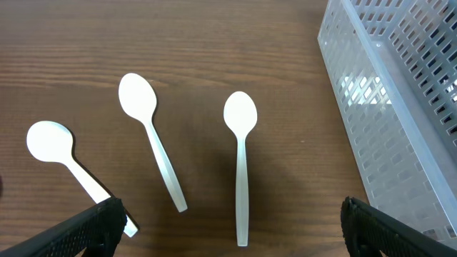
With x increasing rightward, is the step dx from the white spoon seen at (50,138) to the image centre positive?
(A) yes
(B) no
A
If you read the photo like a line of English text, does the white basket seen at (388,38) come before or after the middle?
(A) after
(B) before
A
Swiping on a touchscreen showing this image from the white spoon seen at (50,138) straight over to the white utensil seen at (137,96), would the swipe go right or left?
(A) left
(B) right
B
